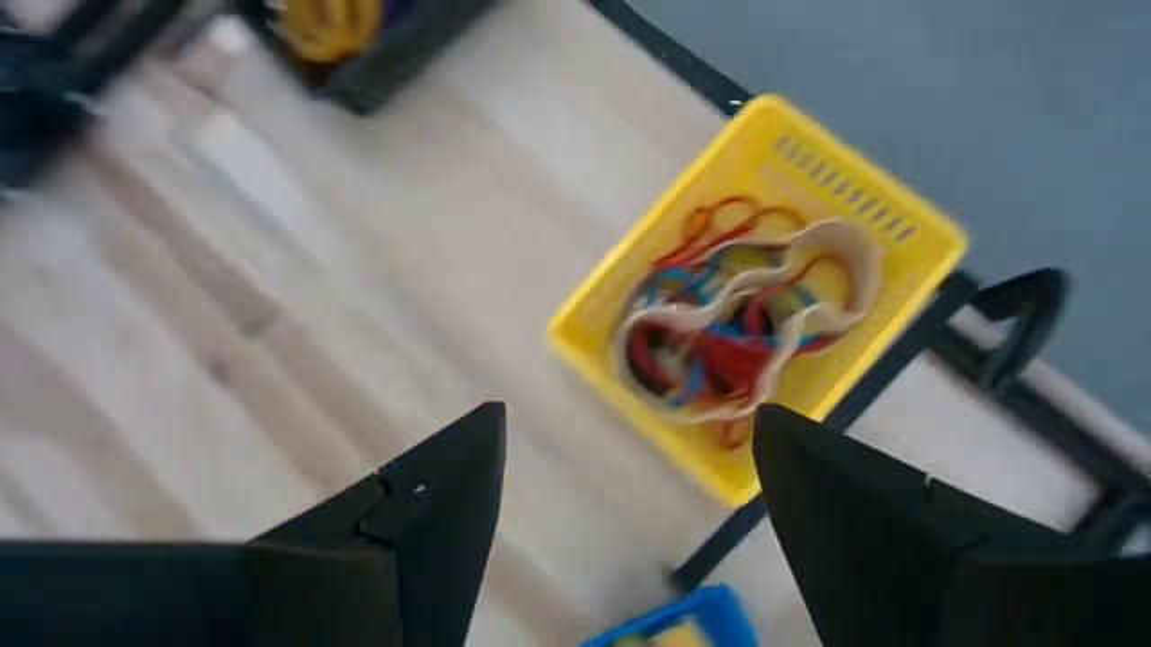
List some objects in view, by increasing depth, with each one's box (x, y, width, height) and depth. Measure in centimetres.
yellow plastic basket: [549, 95, 419, 410]; 27.8 cm
black plastic bin: [232, 0, 263, 115]; 34.2 cm

